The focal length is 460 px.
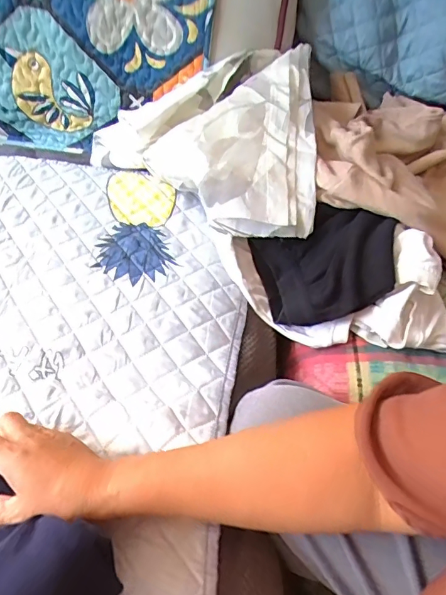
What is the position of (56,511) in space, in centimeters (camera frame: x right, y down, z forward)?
(-12.7, 16.3, 34.9)

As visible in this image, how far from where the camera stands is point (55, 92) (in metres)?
0.77

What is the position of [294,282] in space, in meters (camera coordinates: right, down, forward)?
(0.092, -0.019, 0.593)

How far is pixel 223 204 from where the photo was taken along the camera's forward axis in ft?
1.95

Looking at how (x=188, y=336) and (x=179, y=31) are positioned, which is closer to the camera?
(x=188, y=336)

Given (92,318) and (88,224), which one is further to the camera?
(88,224)

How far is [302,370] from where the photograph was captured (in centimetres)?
57.6

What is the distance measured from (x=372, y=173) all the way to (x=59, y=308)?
1.375ft

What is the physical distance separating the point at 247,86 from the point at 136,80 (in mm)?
200

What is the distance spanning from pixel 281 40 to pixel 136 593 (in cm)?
74.5

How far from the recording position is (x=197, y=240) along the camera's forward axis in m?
0.63

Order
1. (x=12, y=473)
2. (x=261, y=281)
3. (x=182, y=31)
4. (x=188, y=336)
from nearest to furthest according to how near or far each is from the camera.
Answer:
(x=12, y=473), (x=188, y=336), (x=261, y=281), (x=182, y=31)

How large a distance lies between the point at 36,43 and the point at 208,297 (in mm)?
504

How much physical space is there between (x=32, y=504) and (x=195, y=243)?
37.8 centimetres

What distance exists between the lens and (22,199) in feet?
2.24

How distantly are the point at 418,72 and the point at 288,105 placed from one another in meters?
0.27

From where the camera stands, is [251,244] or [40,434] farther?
[251,244]

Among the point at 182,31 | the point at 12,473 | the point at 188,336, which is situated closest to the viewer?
the point at 12,473

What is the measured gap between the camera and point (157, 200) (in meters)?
0.68

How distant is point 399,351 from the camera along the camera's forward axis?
0.54m

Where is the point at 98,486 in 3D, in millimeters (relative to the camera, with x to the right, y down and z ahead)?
(-96, 147, 357)

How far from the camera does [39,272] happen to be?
0.59 metres

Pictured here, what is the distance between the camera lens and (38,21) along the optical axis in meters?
0.69
